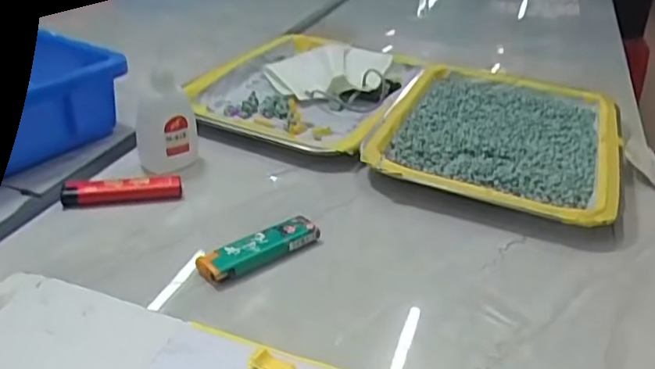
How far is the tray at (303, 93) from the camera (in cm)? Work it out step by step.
Edges: (184, 90), (421, 62)
Physical size ≈ 23.5 cm
Size in the image = √((421 - 184)² + (90 - 62)²) = 239 px
Focal length ≈ 600 px
Distance = focal length × physical size / size in the image = 600 × 23.5 / 239 = 59.0 cm
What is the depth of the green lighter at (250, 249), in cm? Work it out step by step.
Edges: (200, 275), (314, 224)
Physical size ≈ 7.7 cm
Size in the image = √((314 - 200)² + (275 - 224)²) = 125 px
Distance = focal length × physical size / size in the image = 600 × 7.7 / 125 = 37.0 cm
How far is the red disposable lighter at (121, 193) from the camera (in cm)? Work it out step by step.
Edges: (60, 195), (182, 187)
Physical size ≈ 8.6 cm
Size in the image = √((182 - 60)² + (195 - 187)²) = 122 px
Distance = focal length × physical size / size in the image = 600 × 8.6 / 122 = 42.3 cm
